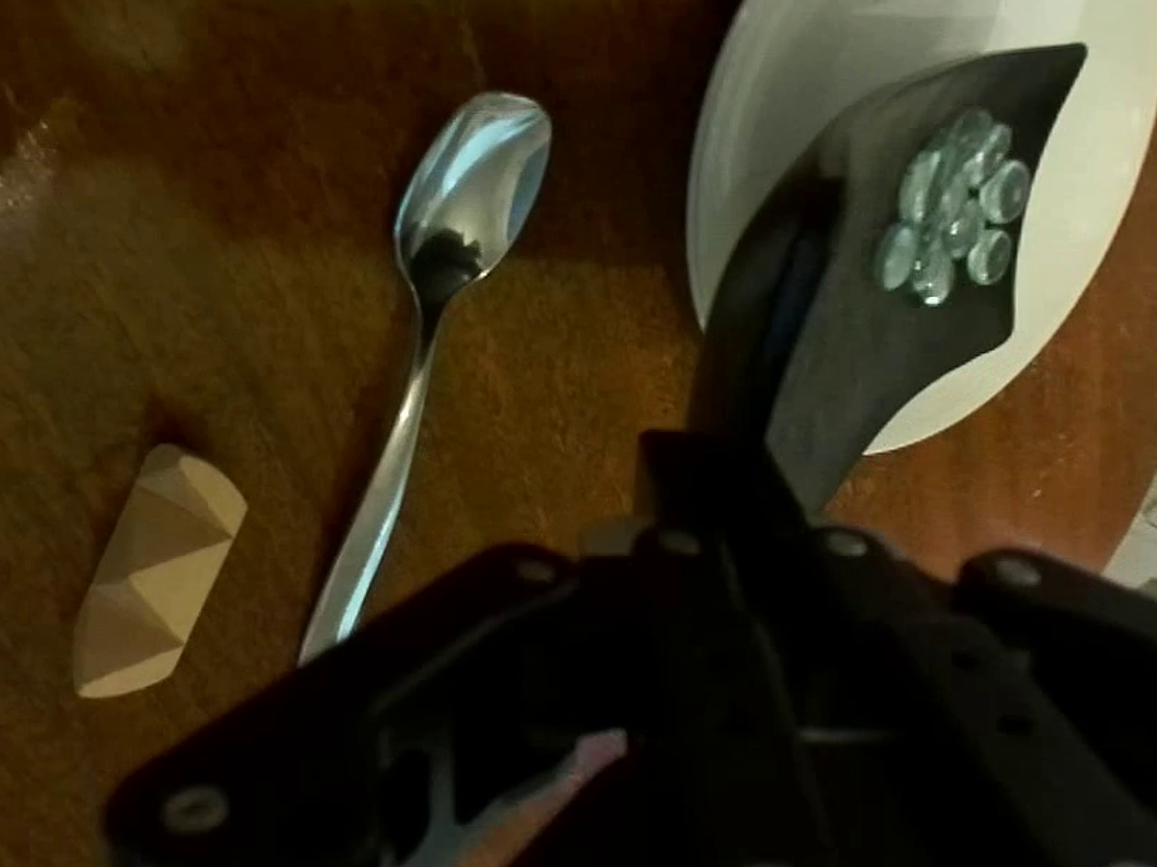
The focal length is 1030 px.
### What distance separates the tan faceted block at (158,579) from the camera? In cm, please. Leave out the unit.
28.0

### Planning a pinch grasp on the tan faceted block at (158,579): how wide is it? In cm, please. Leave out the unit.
3.2

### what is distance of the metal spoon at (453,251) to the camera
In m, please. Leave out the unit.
0.297

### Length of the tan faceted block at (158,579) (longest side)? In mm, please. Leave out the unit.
75

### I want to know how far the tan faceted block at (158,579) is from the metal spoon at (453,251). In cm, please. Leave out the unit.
12.2

